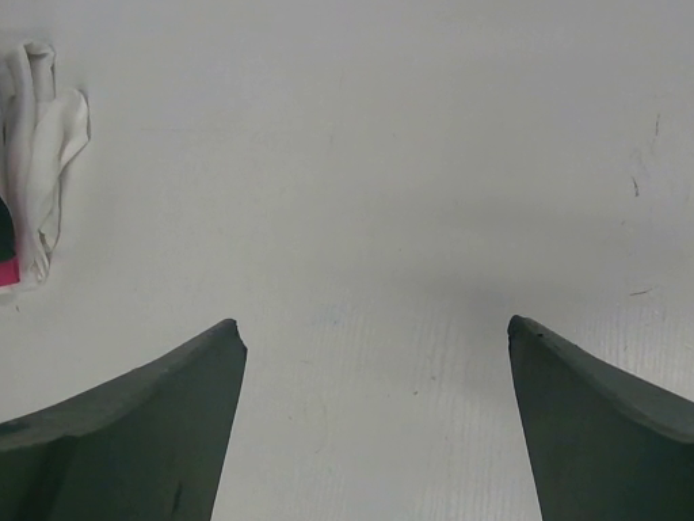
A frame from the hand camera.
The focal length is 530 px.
### Tell me how far into the scene the crumpled white cloth shirt @ column 44, row 139 sits, measured from the camera. Measure in mm. Leave out the unit.
483

### Could you check which is nearer to the camera, the point at column 98, row 358 or the point at column 609, row 390?
point at column 609, row 390

### Give the 3D distance separating the point at column 220, row 95 and the crumpled white cloth shirt @ column 44, row 139. Measure in mm. Leave out the unit.
166

### For this image, is the camera closer to the point at column 125, row 404 or not, when compared with the point at column 220, row 95? Write 1 for yes and 0 for no.
1

### If you measured straight from the point at column 189, row 227 to the point at column 98, row 358 with a ruler, what would you get? Measure in mm. Leave out the unit.
141

### How far does the camera sit from the point at column 525, row 87? Measure in mm. Leave out the unit.
365

